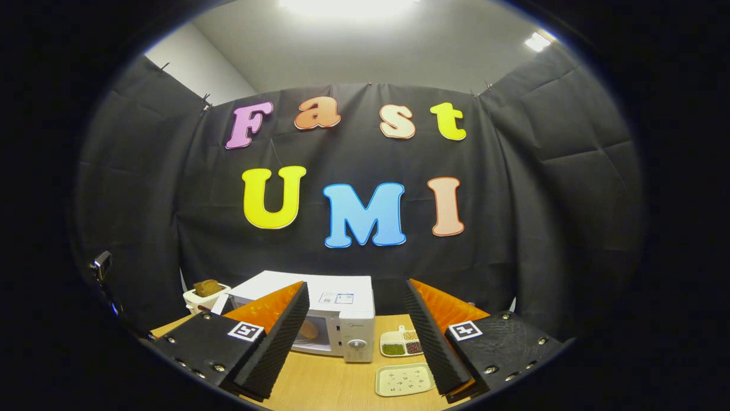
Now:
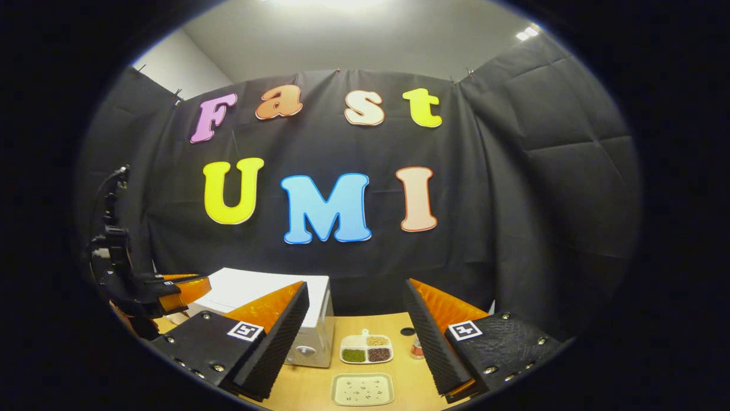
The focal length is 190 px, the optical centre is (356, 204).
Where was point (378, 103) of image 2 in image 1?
[409, 117]
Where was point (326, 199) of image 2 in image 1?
[365, 206]
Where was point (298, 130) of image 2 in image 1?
[337, 141]
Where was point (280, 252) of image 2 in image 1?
[321, 255]
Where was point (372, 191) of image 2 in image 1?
[407, 200]
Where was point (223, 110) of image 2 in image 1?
[259, 118]
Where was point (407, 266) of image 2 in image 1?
[438, 267]
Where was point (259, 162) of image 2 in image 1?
[302, 171]
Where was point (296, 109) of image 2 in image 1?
[334, 121]
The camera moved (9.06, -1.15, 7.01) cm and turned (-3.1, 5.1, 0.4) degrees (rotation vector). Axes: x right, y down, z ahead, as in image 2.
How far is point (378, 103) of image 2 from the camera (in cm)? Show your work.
Match in image 1: (409, 117)
Lens distortion: too large to triangulate
Depth ≈ 80.3 cm
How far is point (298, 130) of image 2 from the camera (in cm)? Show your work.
Match in image 1: (337, 141)
Lens distortion: too large to triangulate
Depth ≈ 74.8 cm
